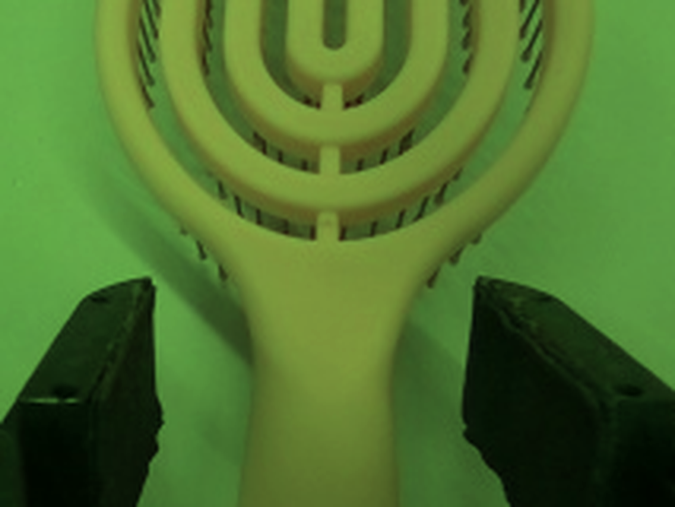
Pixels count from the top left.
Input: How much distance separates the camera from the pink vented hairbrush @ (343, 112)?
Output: 10.3 cm
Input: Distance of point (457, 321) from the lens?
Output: 12.5 cm
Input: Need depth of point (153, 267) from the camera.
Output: 12.2 cm
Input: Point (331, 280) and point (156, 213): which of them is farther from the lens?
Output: Point (156, 213)
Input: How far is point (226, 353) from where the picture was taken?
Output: 11.8 cm
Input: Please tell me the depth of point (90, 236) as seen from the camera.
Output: 12.3 cm
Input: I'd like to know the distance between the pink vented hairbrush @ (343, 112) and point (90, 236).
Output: 5.3 cm
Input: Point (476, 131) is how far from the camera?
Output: 10.4 cm
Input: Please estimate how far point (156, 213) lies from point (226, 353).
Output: 3.0 cm
